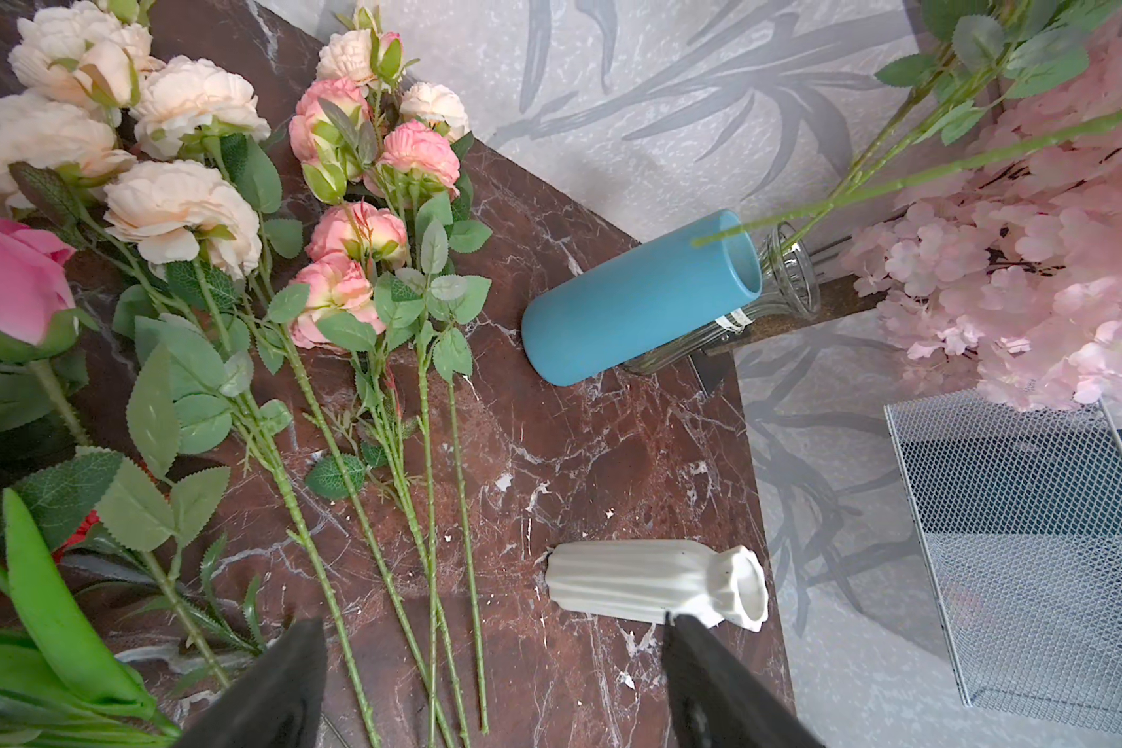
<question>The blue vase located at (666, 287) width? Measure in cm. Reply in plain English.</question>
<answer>The blue vase located at (666, 287): about 8.3 cm.</answer>
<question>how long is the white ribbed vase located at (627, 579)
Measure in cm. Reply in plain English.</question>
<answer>Approximately 18.0 cm.</answer>
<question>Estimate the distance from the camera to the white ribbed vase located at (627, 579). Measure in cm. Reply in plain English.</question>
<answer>Depth: 35.7 cm.</answer>
